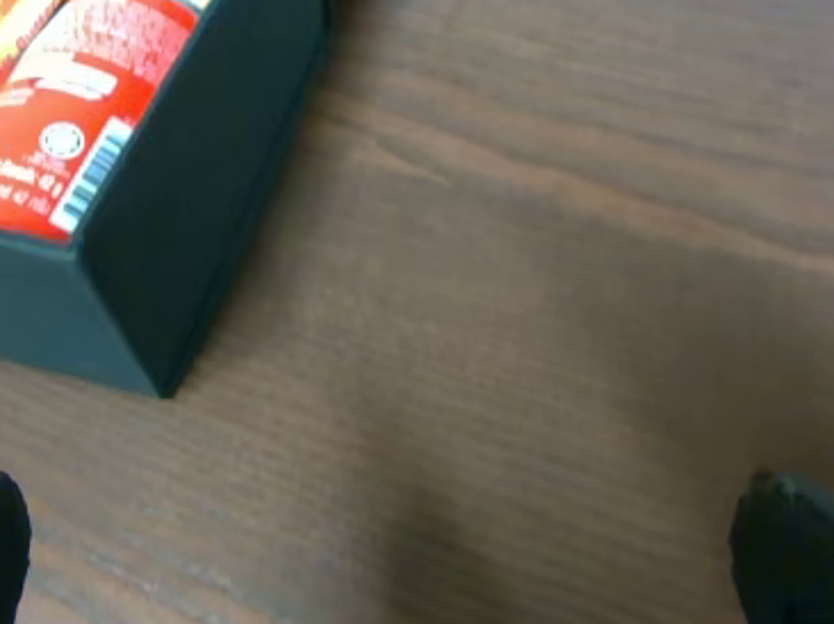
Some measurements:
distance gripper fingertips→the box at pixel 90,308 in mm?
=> 111 millimeters
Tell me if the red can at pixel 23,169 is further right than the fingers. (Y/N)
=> N
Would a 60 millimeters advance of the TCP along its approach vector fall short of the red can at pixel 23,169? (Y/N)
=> Y
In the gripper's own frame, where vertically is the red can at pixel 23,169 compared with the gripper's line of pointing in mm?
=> up 15 millimeters
